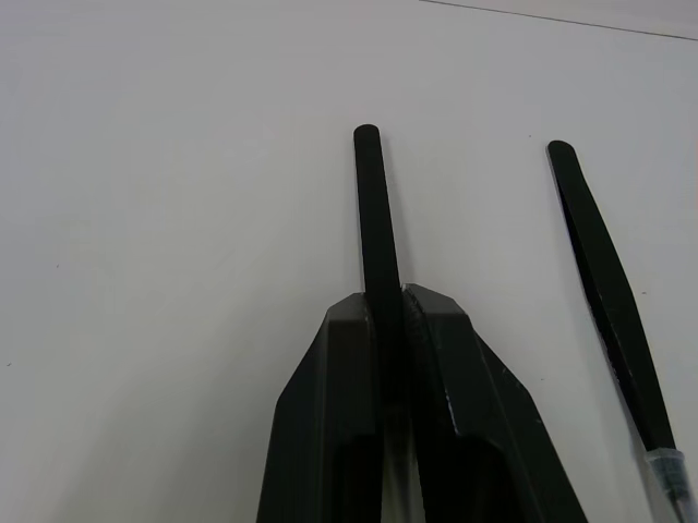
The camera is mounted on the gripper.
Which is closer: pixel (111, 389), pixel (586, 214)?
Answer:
pixel (111, 389)
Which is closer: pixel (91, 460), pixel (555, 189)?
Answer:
pixel (91, 460)
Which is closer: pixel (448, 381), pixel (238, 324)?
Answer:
pixel (448, 381)
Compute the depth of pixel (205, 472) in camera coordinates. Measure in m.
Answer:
0.086
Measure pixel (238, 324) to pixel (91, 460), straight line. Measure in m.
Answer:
0.040
